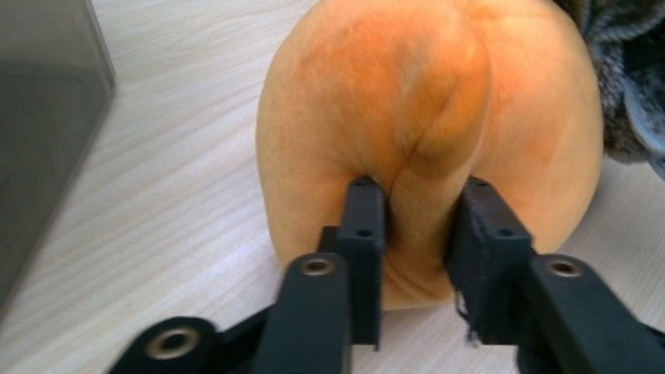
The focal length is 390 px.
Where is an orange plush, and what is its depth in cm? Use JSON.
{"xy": [432, 89], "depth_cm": 8.3}
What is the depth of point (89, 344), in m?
0.14
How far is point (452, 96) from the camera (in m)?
0.08
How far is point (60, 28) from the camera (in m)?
0.16
